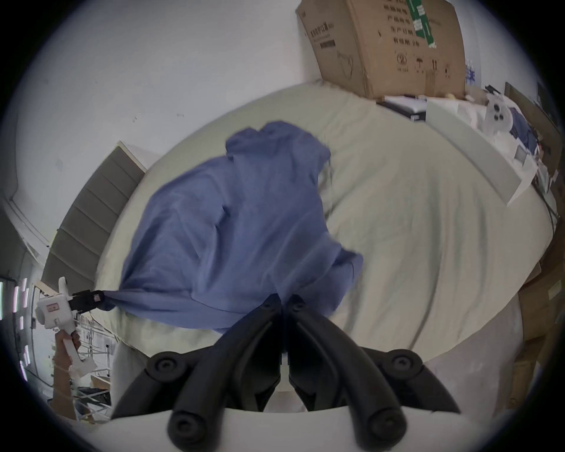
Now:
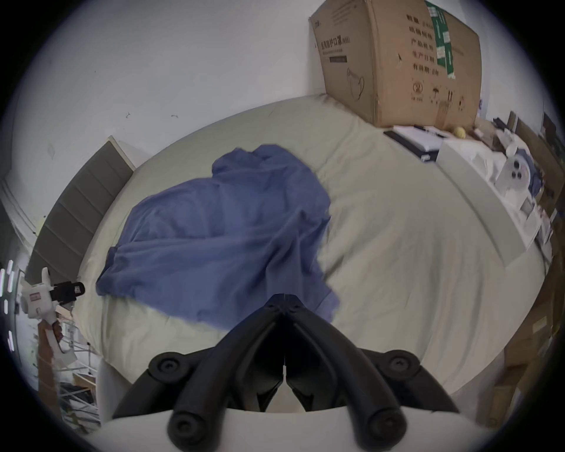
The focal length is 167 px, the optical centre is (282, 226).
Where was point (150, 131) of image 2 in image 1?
[157, 133]
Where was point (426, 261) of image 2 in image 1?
[424, 192]
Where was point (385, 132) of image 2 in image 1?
[377, 103]
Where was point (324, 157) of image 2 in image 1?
[322, 126]
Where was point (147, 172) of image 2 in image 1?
[159, 169]
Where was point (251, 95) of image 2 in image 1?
[251, 87]
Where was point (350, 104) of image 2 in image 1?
[344, 84]
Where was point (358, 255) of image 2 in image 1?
[359, 191]
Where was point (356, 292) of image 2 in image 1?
[362, 219]
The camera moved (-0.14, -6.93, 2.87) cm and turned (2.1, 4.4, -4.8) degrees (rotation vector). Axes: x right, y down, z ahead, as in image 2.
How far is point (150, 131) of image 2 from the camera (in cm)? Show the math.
In image 1: (157, 133)
Lens distortion: too large to triangulate
Depth ≈ 79.6 cm
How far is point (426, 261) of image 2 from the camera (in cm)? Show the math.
In image 1: (424, 192)
Lens distortion: too large to triangulate
Depth ≈ 16.2 cm
